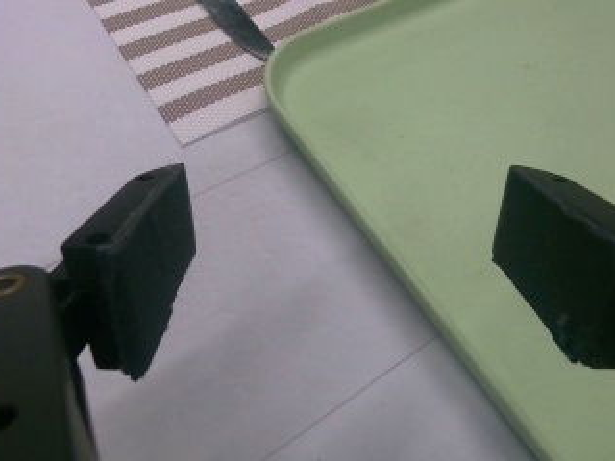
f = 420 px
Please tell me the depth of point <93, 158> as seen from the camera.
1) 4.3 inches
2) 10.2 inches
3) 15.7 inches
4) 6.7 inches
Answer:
4
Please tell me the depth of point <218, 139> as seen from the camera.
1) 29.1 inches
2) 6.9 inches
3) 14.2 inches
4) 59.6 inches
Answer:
2
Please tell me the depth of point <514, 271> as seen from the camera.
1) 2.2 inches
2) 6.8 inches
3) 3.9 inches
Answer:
3
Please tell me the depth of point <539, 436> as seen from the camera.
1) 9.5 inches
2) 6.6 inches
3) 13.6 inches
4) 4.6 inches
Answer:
4
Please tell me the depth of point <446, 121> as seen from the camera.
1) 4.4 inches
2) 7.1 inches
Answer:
2
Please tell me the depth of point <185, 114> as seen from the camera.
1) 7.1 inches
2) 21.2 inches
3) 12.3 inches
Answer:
1
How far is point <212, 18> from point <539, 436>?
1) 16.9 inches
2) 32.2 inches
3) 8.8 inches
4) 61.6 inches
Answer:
3
